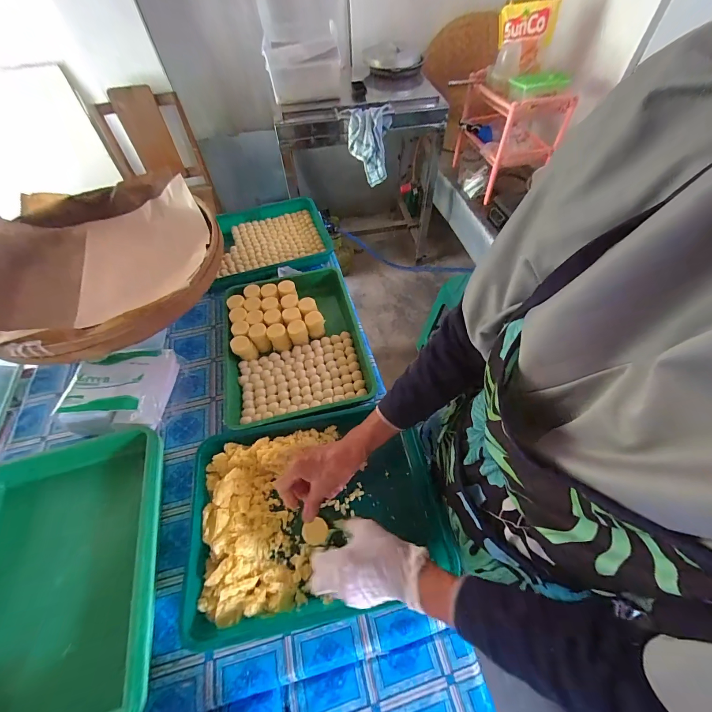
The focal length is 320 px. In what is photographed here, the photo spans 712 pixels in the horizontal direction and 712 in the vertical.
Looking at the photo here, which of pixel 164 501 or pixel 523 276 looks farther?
pixel 164 501

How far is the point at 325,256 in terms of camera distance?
0.787 metres

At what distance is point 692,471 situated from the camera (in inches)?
5.40

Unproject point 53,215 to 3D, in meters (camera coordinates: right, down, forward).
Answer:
(-0.694, -0.323, 0.732)

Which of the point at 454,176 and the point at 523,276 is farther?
the point at 454,176

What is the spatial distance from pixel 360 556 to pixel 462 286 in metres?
0.954

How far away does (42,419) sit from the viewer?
0.597 meters

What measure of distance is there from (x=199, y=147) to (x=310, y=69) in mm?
760

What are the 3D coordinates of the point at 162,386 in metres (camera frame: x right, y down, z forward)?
(-0.350, 0.054, 0.575)

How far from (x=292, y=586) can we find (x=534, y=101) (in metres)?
1.581

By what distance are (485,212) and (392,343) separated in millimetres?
676

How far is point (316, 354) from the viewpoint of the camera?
0.648 metres

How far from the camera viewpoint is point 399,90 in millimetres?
1392

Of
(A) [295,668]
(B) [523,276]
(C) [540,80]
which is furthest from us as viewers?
(C) [540,80]

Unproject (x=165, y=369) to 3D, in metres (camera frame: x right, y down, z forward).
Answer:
(-0.352, 0.024, 0.591)

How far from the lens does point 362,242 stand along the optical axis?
1773 mm

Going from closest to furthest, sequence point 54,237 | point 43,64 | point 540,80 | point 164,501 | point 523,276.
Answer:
point 523,276, point 164,501, point 54,237, point 540,80, point 43,64

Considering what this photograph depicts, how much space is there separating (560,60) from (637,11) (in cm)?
24.1

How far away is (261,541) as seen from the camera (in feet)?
1.529

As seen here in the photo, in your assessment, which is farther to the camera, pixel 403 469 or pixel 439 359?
pixel 403 469

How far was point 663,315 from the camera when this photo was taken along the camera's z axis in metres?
0.154

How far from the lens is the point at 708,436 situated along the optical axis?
0.141m

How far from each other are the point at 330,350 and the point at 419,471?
11.29 inches
